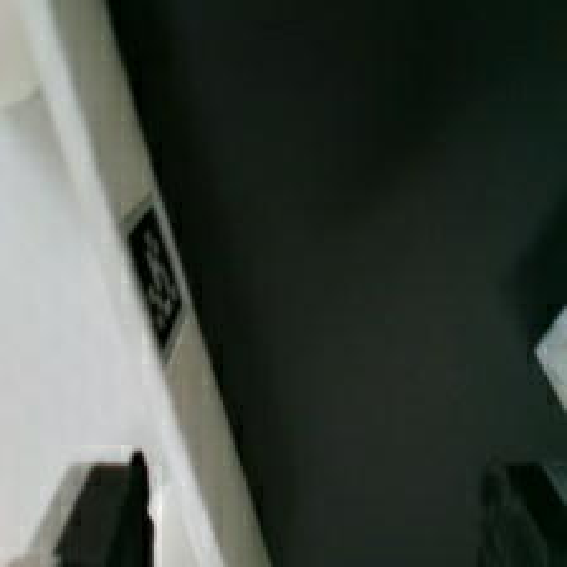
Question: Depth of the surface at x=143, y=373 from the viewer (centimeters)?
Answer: 10.5 centimeters

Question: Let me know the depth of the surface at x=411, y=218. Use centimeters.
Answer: 12.9 centimeters

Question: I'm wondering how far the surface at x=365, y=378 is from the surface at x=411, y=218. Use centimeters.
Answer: 3.5 centimeters

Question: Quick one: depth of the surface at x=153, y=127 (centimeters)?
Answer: 12.5 centimeters

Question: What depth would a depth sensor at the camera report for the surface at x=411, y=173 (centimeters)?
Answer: 12.6 centimeters

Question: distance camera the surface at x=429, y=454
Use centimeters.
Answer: 14.4 centimeters

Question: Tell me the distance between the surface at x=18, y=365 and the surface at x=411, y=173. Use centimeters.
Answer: 13.7 centimeters

